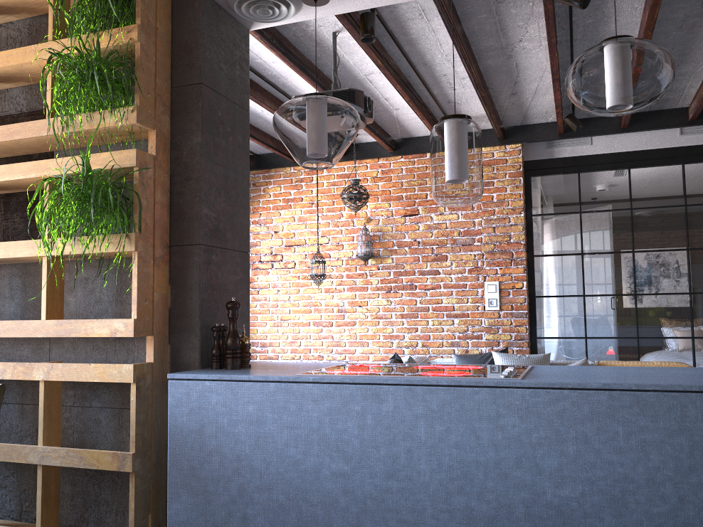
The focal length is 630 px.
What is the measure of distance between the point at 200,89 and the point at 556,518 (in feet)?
6.76

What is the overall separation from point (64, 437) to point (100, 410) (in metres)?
0.23

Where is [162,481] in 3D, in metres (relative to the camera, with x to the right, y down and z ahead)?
(-0.75, 0.86, 2.50)

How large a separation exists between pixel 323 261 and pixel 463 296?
135 centimetres

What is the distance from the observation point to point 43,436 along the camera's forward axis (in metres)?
2.52

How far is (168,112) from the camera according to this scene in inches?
104

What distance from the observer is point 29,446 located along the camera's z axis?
251 cm

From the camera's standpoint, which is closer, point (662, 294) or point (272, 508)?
point (272, 508)

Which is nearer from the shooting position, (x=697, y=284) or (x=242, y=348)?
(x=242, y=348)

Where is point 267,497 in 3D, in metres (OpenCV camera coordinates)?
(-0.29, 0.80, 2.15)

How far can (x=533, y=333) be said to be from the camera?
18.8 feet

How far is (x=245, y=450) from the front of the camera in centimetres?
219

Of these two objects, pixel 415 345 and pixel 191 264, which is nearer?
pixel 191 264

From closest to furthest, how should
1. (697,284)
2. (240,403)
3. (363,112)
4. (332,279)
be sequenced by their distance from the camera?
(240,403)
(363,112)
(697,284)
(332,279)

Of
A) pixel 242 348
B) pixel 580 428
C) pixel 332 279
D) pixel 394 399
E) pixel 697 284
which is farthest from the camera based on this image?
pixel 332 279

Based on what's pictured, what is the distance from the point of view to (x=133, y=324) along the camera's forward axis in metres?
2.39

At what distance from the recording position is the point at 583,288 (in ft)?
18.4

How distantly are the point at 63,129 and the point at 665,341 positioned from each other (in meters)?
4.92

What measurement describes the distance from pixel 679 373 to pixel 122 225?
2108 mm

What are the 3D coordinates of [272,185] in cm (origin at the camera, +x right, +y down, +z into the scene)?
(-81, -80, 654)

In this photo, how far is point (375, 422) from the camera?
2.04m

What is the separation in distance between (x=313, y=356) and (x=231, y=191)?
3.66 meters

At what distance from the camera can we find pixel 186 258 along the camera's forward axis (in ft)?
8.46
